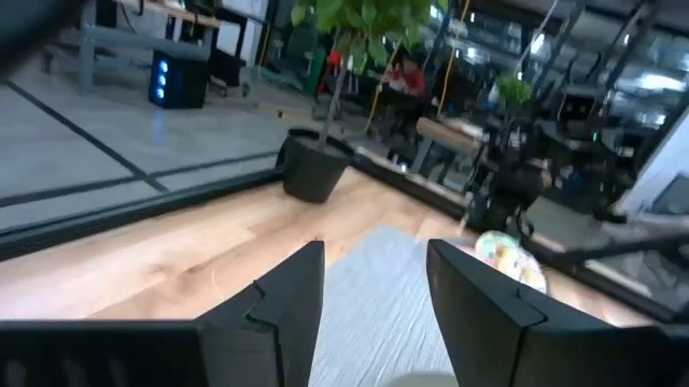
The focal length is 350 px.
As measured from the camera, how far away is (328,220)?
562 mm

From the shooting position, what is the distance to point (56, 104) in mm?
2642

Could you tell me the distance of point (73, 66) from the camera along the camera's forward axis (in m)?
3.410

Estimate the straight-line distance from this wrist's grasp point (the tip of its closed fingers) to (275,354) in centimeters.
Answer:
5.7

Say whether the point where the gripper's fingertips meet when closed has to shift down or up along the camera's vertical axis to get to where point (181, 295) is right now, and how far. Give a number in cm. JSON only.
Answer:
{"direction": "down", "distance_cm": 7.3}

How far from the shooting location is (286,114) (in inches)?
185.73

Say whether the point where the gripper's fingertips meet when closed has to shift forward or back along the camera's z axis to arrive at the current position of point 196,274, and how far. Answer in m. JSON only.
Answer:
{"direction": "forward", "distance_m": 0.248}

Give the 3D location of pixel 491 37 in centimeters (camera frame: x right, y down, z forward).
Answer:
(155.2, -172.6, 372.2)

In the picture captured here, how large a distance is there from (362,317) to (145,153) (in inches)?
100.28

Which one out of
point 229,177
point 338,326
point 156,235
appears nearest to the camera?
point 338,326

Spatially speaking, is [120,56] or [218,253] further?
[120,56]

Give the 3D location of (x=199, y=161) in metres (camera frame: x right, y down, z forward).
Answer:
(-1.100, -0.266, 2.596)

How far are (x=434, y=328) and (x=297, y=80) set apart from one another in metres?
5.286

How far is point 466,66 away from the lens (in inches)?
144.52

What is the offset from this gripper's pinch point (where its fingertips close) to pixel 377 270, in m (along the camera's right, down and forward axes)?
(0.031, 0.081, 0.369)

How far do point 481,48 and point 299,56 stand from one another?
2593 mm

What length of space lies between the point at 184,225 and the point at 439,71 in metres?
3.948

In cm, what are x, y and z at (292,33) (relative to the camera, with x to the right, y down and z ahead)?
(-78.3, -233.8, 495.7)

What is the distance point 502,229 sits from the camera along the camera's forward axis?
72.6cm

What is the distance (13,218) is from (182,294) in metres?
1.723

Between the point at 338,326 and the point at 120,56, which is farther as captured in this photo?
the point at 120,56

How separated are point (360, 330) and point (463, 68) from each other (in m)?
3.866

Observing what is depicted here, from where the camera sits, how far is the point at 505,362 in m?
0.064

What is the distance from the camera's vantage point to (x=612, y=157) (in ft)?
1.553

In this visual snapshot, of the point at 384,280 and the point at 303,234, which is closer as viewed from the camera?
the point at 384,280

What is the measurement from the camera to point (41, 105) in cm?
255.8

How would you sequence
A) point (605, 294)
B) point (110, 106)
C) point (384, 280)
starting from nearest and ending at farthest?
point (384, 280) < point (605, 294) < point (110, 106)
